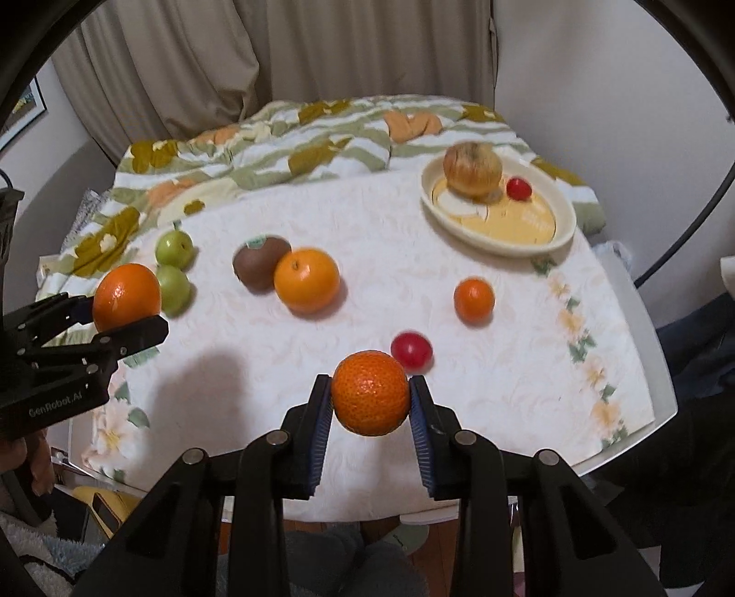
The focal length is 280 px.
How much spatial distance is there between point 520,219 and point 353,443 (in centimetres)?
30.3

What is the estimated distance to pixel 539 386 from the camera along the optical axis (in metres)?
0.203

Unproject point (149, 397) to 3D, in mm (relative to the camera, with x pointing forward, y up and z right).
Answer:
(227, -90, -238)

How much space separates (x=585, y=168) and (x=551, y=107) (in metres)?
0.278

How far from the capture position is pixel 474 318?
0.225 meters

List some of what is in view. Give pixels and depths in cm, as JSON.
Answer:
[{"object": "cream plate", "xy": [563, 230], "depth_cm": 25.8}, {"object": "red tomato", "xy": [519, 188], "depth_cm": 29.5}, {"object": "yellowish apple", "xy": [472, 169], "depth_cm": 27.0}, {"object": "small mandarin", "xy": [370, 397], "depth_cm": 10.2}]

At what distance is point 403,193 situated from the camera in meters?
0.337

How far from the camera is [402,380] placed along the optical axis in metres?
0.110

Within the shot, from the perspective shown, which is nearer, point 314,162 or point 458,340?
point 458,340

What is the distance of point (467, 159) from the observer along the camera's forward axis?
0.272 meters

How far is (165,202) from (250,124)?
0.537m

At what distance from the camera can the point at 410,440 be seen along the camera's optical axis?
0.639ft

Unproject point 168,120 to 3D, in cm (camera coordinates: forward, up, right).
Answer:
(86.8, 95.6, -98.4)

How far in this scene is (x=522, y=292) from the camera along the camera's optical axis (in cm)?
25.1

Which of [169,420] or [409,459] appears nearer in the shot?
[409,459]

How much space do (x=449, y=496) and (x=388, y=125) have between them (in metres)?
0.933

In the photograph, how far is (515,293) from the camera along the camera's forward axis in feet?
0.823

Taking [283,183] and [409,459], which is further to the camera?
[283,183]
